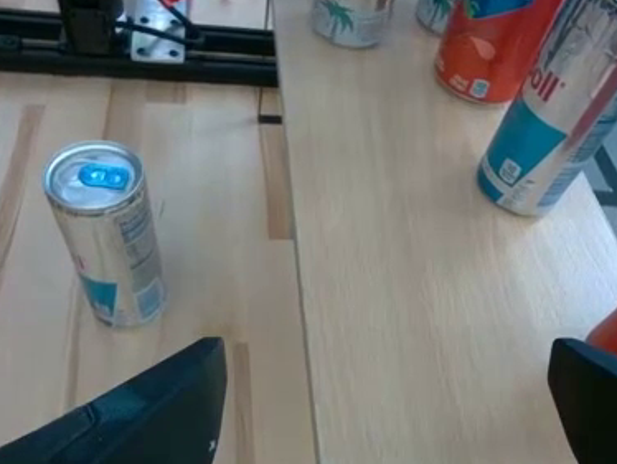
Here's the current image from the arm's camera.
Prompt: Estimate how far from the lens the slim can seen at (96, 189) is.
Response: 291 millimeters.

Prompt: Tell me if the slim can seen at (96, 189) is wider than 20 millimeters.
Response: Yes.

